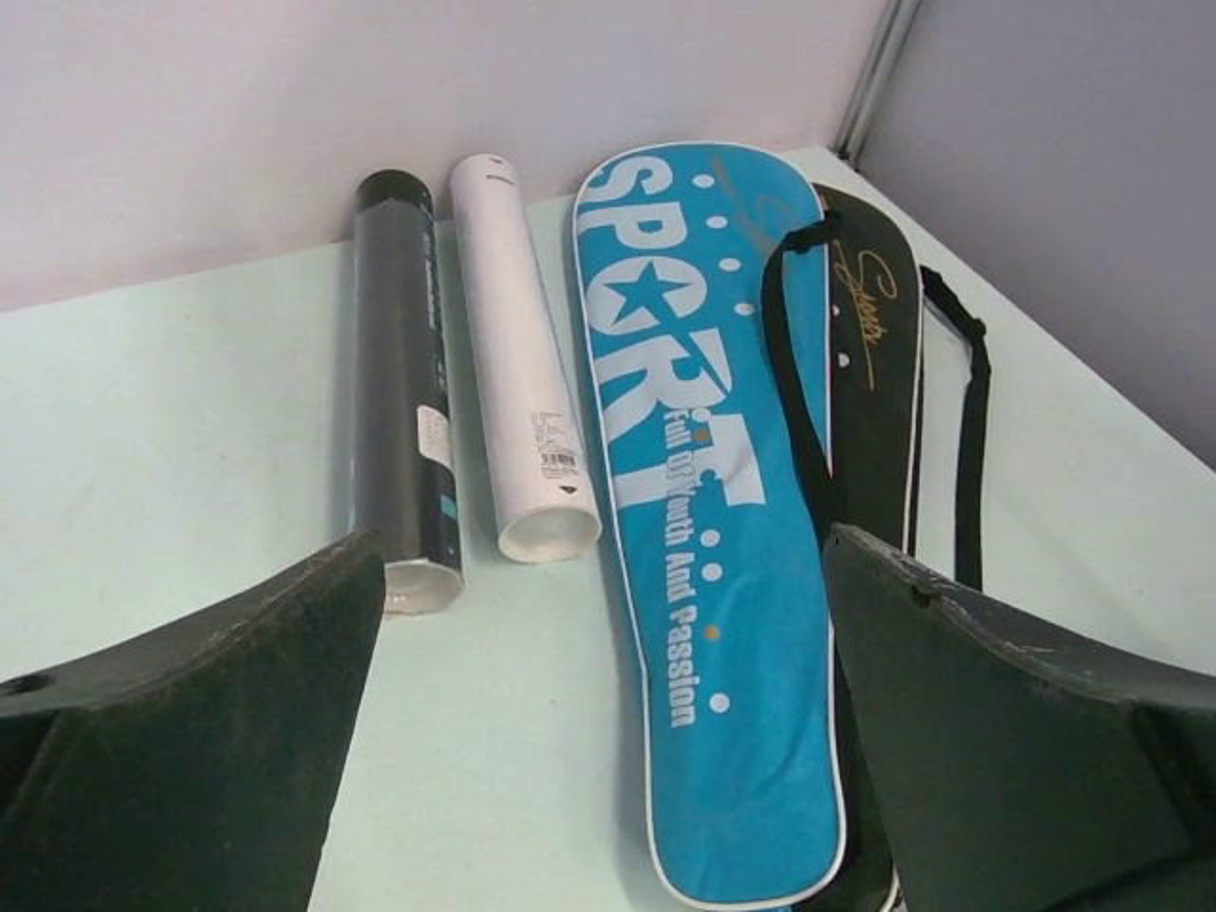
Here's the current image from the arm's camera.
The real width of the white tube is roughly 6 cm.
The vector from the white tube at 546,513 to the black strap at 821,494 has a length of 17 cm.
